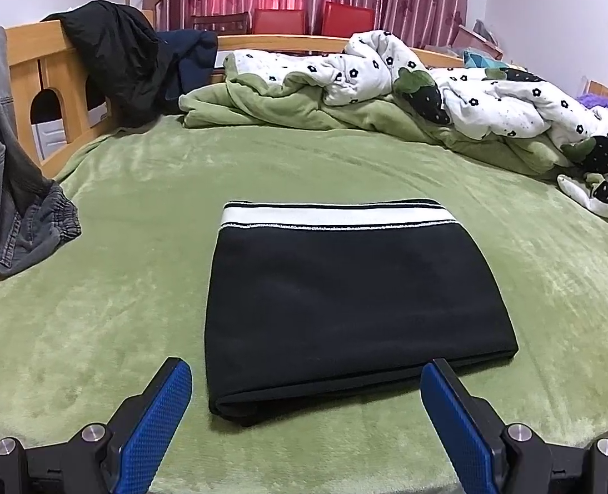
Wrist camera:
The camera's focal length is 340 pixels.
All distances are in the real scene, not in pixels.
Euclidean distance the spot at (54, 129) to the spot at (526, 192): 123.6 cm.
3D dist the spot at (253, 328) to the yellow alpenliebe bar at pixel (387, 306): Not in the image.
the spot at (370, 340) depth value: 30.6 cm.
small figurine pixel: Not in frame.
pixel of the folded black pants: (344, 302)
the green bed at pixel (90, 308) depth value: 36.5 cm.
